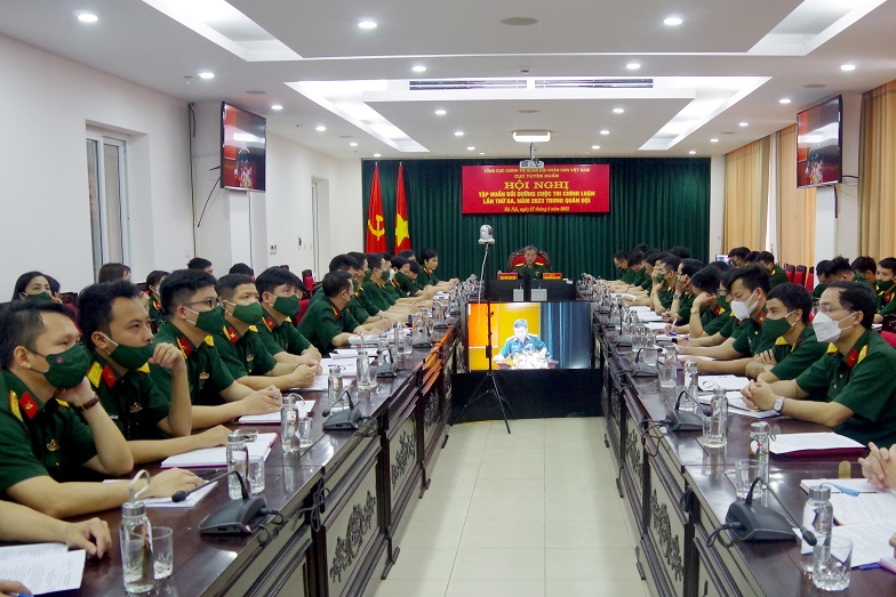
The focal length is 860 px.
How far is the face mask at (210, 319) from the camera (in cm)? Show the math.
Edges: (195, 320), (225, 320)
Physical size ≈ 11.2 cm
Size in the image = 225 - 195 = 30 px
Depth = focal length * physical size / size in the image = 860 * 11.2 / 30 = 321.1 cm
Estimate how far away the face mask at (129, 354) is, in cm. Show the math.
Edges: (108, 356), (153, 352)
Physical size ≈ 15.1 cm
Size in the image = sqrt((153 - 108)^2 + (356 - 352)^2) = 45 px
Depth = focal length * physical size / size in the image = 860 * 15.1 / 45 = 288.6 cm
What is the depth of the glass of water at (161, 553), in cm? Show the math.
Edges: (162, 526), (163, 579)
Physical size ≈ 11.7 cm
Size in the image = sqrt((163 - 162)^2 + (579 - 526)^2) = 53 px
Depth = focal length * physical size / size in the image = 860 * 11.7 / 53 = 189.8 cm
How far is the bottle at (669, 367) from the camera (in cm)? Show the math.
Edges: (668, 345), (668, 388)
Physical size ≈ 20.3 cm
Size in the image = 388 - 345 = 43 px
Depth = focal length * physical size / size in the image = 860 * 20.3 / 43 = 406.0 cm
